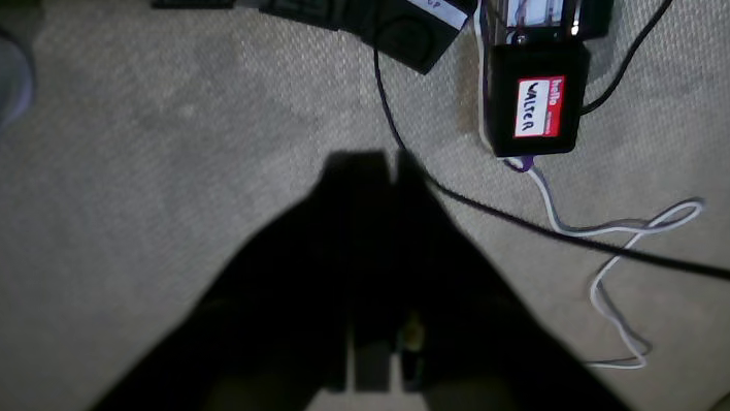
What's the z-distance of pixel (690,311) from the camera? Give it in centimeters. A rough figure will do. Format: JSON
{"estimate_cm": 53}

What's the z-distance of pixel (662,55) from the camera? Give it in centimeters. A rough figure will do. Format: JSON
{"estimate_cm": 39}

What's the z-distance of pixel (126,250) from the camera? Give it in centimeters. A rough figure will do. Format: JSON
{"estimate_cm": 47}

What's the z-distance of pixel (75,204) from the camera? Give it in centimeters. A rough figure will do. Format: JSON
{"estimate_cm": 45}

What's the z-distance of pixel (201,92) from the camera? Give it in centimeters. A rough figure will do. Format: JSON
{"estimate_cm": 39}

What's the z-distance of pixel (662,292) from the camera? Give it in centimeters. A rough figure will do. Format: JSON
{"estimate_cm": 52}

